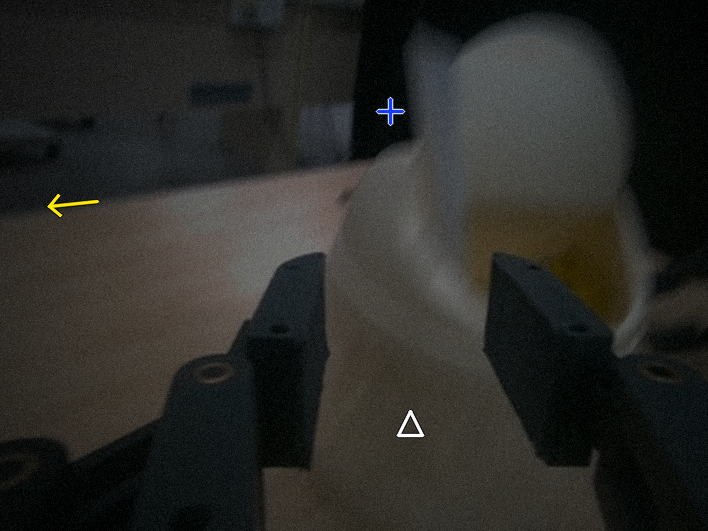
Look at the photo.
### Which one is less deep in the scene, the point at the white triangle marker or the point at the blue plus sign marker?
The point at the white triangle marker.

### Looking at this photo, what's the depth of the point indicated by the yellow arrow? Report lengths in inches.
Around 57.4 inches.

